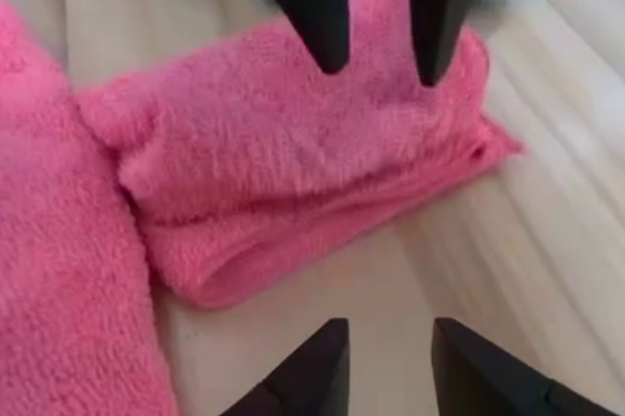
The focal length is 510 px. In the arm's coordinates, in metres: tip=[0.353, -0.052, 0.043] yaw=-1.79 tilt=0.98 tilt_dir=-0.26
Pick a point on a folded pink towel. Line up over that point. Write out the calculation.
Folded pink towel: at (307, 153)
Spot straight below the gripper: (377, 410)
Offset right in the image: about -0.024 m
Offset up in the image: about 0.082 m
Image right, in the arm's axes = (cos(yaw), sin(yaw)) = (cos(-1.79), sin(-1.79)) = (-0.217, -0.976)
Image up, in the arm's axes = (-sin(yaw), cos(yaw)) = (0.976, -0.217)
Move = offset right * image right + offset up * image up = -0.024 * (-0.217, -0.976) + 0.082 * (0.976, -0.217) = (0.085, 0.006) m
Target = tip + move = (0.353, -0.052) + (0.085, 0.006) = (0.438, -0.046) m
Length of the move = sqrt(0.085^2 + 0.006^2) = 0.085 m
Lined up to begin with (within 0.02 m)? 0.085 >= 0.02, so no
